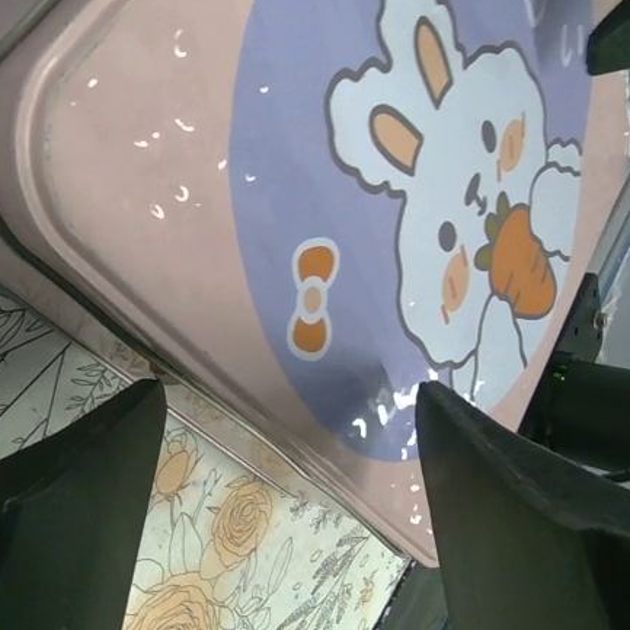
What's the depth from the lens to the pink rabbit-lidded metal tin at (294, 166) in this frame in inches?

4.7 inches

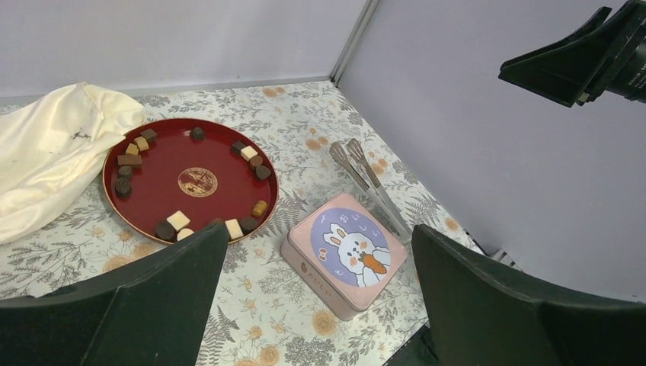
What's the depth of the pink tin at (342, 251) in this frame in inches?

22.9 inches

